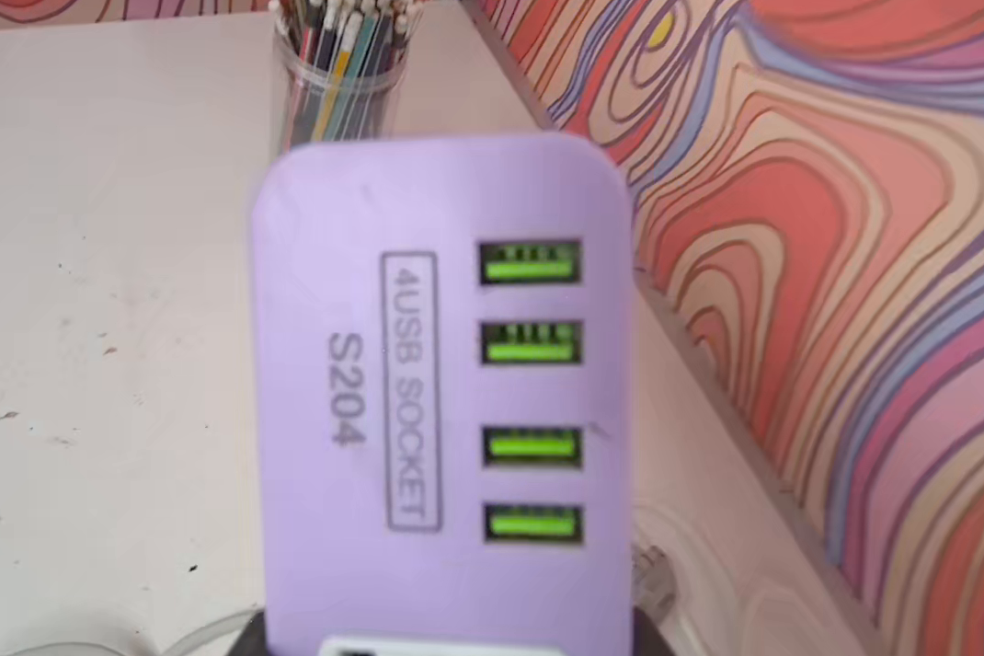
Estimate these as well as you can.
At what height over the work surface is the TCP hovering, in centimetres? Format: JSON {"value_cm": 28.8}
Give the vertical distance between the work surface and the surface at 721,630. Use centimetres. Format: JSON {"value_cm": 0.0}
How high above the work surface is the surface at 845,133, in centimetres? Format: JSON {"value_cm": 17.8}
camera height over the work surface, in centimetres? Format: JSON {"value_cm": 39.2}
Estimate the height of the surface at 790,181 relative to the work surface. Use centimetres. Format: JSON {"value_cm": 13.1}
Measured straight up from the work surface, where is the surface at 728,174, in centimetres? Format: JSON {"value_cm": 9.7}
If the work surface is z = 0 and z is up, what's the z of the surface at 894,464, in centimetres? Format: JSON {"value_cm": 6.5}
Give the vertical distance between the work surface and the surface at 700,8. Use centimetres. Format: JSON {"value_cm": 16.2}
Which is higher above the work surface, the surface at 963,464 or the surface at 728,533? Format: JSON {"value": "surface at 963,464"}
